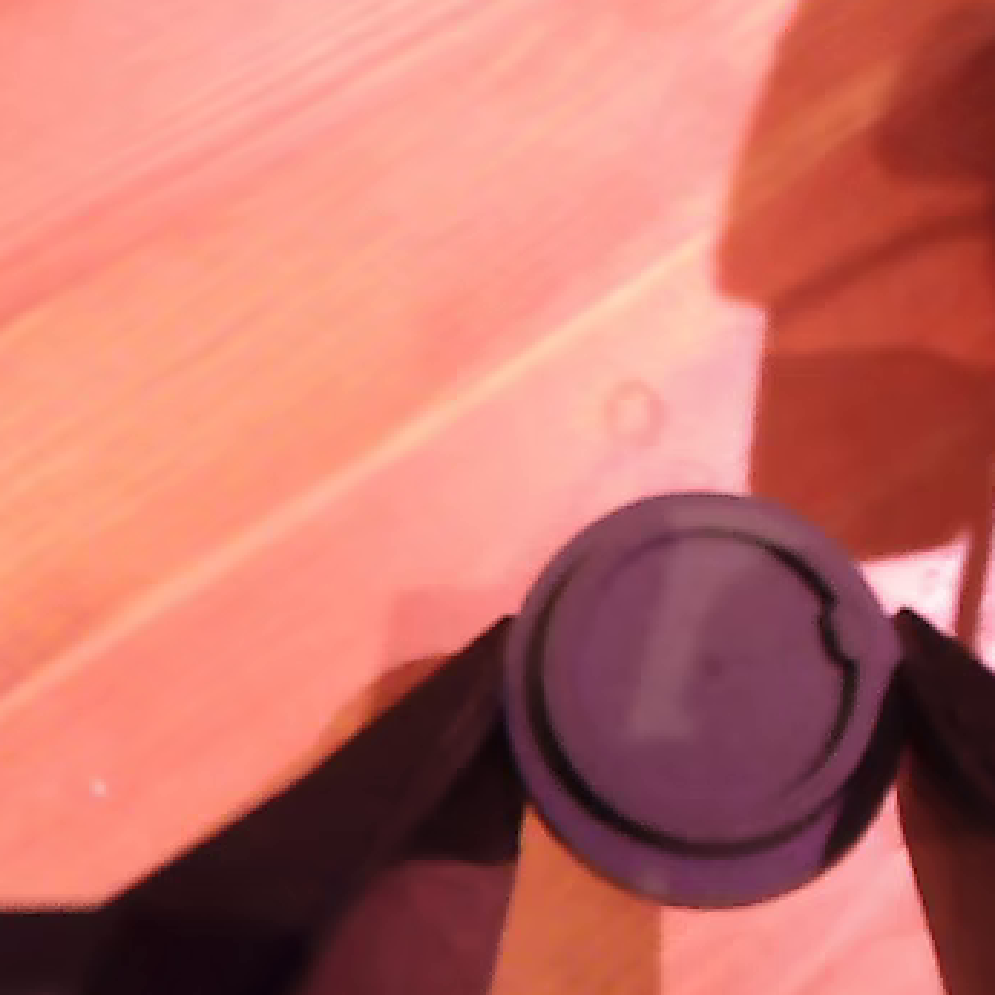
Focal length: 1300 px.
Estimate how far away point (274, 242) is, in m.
0.203
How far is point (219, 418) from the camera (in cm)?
19.4
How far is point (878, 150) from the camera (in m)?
0.218
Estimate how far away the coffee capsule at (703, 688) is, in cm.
11.9
